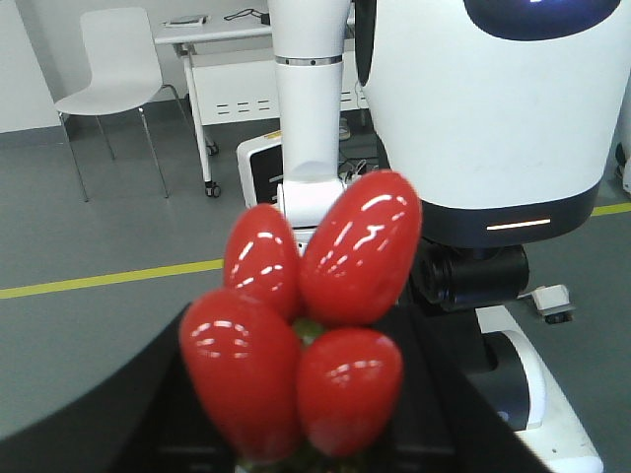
The red fruit at (347, 386) is at a depth of 7.6 centimetres.
The 3D distance between the point at (531, 217) and the red fruit at (347, 386) comes to 58.1 centimetres.
The point at (531, 217) appears at a camera distance of 59.0 centimetres.
distance from the point at (431, 448) to the point at (559, 16) is roughly 51.8 centimetres
From the lens, the point at (559, 16) is about 47.7 centimetres away.
Between the point at (431, 448) and the point at (117, 35), the greater distance from the camera belongs to the point at (117, 35).
Looking through the camera, the point at (415, 149) is about 56.6 centimetres away.
